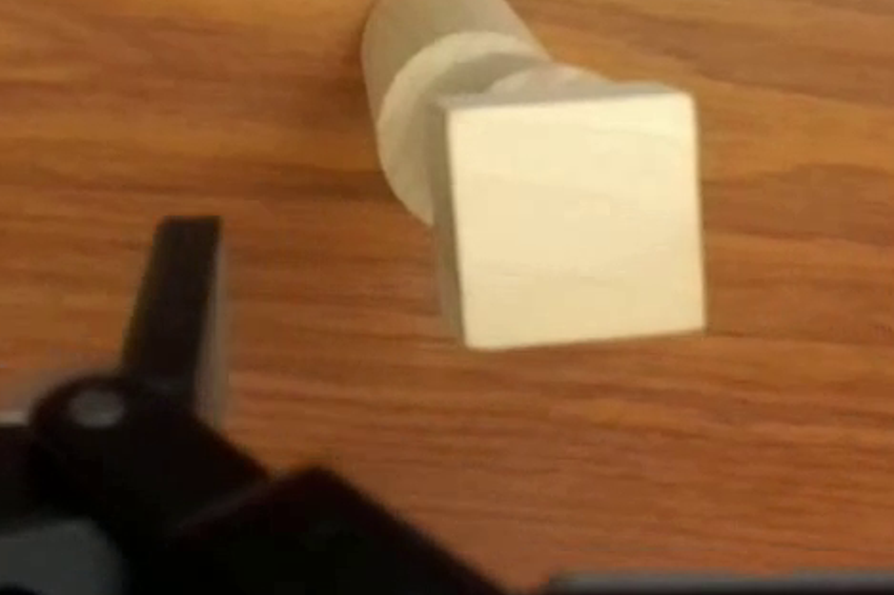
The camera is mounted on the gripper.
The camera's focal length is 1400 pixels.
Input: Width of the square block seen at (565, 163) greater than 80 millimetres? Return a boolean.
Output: False
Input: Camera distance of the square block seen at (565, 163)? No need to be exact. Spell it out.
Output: One hundred seventy-nine millimetres
